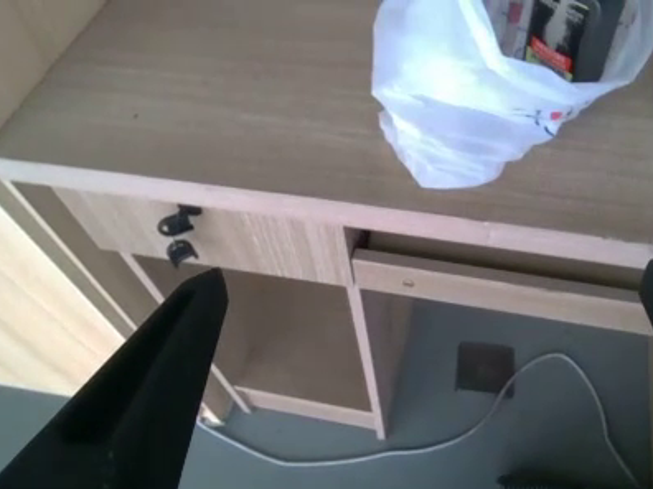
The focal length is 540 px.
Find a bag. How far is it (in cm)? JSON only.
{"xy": [495, 83], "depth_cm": 34.2}
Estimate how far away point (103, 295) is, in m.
0.670
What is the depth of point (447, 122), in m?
0.370
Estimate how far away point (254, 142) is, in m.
0.465
